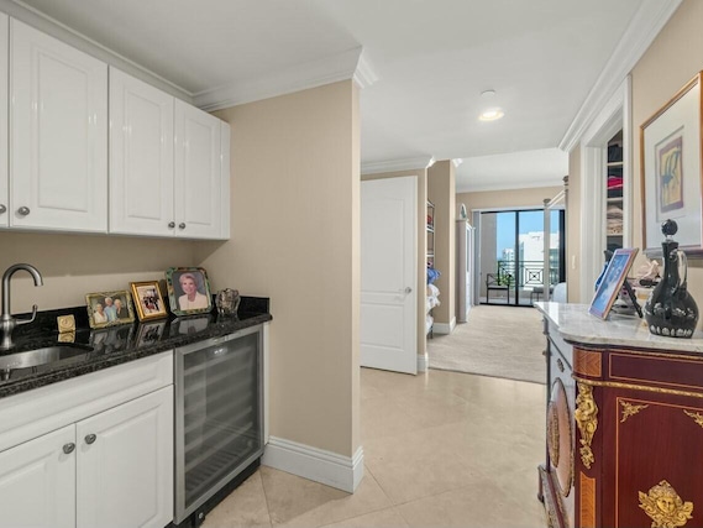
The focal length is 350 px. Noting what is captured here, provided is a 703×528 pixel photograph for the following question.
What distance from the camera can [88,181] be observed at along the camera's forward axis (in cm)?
153

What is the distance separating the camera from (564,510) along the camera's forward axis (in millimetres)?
1460

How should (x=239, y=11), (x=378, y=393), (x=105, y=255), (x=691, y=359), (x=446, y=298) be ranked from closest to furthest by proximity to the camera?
1. (x=691, y=359)
2. (x=239, y=11)
3. (x=105, y=255)
4. (x=378, y=393)
5. (x=446, y=298)

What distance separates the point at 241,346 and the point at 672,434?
1.83 m

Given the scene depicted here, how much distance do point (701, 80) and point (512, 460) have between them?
2176 mm

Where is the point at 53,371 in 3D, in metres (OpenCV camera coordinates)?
(-0.98, 0.35, 1.09)

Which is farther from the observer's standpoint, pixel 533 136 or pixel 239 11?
pixel 533 136

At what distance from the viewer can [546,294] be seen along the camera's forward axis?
5.02 m

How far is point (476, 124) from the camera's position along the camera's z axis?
10.1 feet

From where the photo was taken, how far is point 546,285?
4.93 m

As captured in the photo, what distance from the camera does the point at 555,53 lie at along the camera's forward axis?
79.5 inches

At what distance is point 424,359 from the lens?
3.99 metres

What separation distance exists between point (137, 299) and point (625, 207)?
2.80 meters

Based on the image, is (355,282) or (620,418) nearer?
(620,418)

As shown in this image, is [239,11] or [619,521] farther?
[239,11]

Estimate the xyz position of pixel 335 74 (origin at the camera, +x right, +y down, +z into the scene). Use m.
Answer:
(-0.10, -1.09, 1.99)

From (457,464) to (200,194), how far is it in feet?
7.70

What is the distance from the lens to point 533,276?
8.78 metres

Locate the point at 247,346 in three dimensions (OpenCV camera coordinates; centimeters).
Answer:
(-62, 49, 203)

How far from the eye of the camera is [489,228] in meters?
9.13

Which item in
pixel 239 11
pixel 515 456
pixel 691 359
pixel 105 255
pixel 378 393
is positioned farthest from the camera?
pixel 378 393

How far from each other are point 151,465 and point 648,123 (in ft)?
8.88

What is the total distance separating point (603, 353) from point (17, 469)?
188 centimetres
